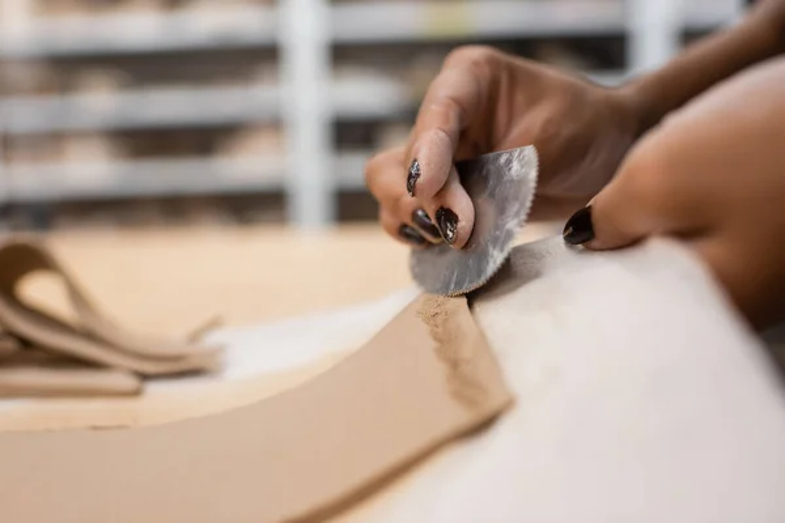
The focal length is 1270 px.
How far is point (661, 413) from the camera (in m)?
0.401
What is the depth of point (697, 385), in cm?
40.1
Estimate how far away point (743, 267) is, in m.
0.417
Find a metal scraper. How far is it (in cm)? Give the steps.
Pixel: (491, 224)
Edges: (438, 293), (530, 145)
Size in pixels = √((530 − 438)² + (293 − 145)²) = 174 px
True size ≈ 6.7 cm
Depth = focal length × true size / size in pixels = 1270 × 6.7 / 174 = 48.9 cm
